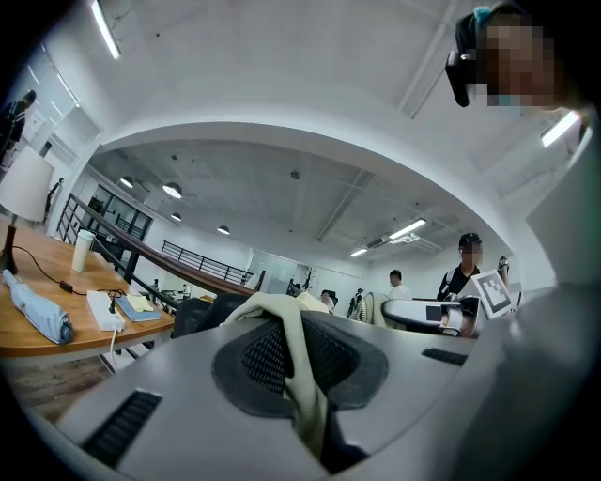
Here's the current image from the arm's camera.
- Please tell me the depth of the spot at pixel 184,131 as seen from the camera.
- 40.0 in
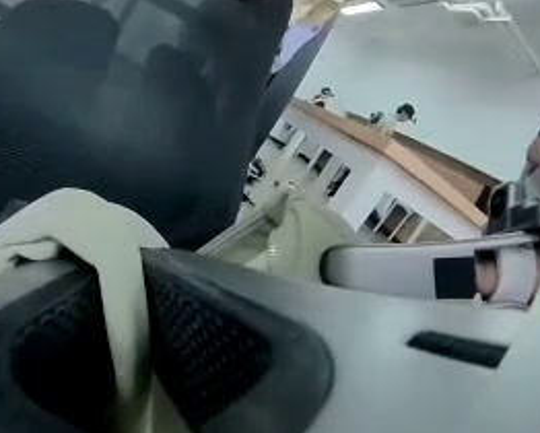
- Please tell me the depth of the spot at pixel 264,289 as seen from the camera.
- 3.4 in
